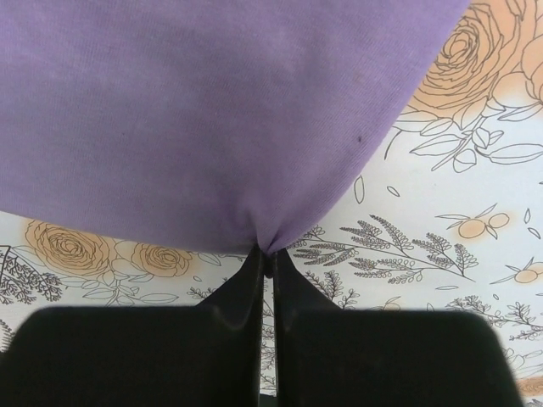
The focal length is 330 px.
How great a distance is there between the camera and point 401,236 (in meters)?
0.146

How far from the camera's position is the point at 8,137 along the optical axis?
114mm

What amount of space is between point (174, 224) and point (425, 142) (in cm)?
10.3

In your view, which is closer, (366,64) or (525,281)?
(366,64)

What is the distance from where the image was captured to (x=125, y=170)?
123mm

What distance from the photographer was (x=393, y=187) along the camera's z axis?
0.432 ft

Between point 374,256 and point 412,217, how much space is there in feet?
0.085

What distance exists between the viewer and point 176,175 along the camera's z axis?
12.5 centimetres

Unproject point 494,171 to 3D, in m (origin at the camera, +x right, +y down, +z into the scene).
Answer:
(0.086, -0.014, 0.127)

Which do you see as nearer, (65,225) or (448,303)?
(65,225)

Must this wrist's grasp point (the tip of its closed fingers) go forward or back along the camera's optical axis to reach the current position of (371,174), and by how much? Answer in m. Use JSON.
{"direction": "back", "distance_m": 0.021}

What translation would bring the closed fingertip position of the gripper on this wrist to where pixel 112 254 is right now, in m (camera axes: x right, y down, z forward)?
(-0.073, 0.003, 0.006)

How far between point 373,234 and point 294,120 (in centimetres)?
6.5

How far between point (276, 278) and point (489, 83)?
3.70 inches

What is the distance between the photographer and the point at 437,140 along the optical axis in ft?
0.393

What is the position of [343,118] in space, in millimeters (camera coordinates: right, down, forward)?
(23, -29, 108)

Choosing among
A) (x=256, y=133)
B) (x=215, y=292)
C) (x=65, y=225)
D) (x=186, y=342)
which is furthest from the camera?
(x=65, y=225)

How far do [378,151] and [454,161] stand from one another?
3.0cm

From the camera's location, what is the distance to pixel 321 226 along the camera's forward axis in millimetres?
144

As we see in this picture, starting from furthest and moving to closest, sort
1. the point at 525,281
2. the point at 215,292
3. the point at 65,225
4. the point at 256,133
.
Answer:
the point at 525,281 > the point at 65,225 > the point at 256,133 > the point at 215,292

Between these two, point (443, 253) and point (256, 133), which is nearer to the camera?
point (256, 133)

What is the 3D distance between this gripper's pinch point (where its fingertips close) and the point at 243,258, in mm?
14

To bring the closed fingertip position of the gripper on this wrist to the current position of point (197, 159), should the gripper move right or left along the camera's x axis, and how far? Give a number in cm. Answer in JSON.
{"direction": "left", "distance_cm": 2.6}

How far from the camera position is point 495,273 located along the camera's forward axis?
160 millimetres

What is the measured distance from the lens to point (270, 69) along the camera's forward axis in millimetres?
102

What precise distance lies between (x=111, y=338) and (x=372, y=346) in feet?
0.083

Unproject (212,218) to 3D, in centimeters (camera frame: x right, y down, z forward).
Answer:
(-2.5, 0.5, 13.8)
